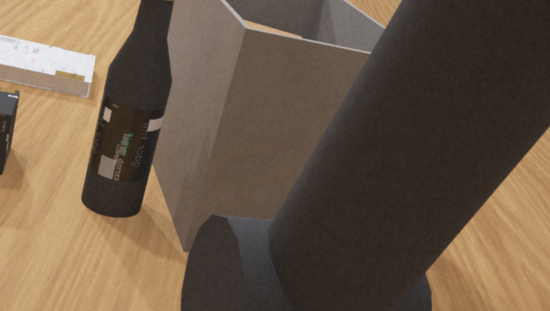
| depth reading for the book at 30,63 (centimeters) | 97.1 |
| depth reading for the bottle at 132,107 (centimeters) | 67.4 |
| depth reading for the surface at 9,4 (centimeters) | 126.1 |
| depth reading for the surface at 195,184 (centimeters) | 69.0 |
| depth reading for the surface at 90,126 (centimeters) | 89.6 |
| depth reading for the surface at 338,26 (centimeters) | 89.8 |
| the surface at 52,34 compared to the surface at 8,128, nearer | surface at 8,128 |
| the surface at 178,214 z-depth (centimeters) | 72.8 |
